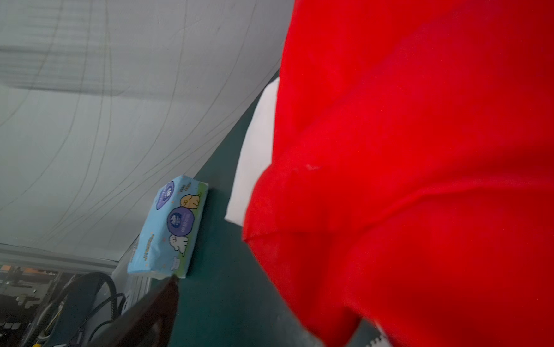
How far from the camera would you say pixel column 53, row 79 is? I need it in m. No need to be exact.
0.34 meters

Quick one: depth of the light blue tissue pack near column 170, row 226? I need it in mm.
302 millimeters

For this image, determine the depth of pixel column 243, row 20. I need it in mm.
344 millimeters

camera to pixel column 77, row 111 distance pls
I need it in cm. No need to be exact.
37 centimeters

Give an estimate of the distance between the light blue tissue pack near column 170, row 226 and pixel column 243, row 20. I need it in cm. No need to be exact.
33 centimeters

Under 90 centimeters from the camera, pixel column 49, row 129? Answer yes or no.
yes

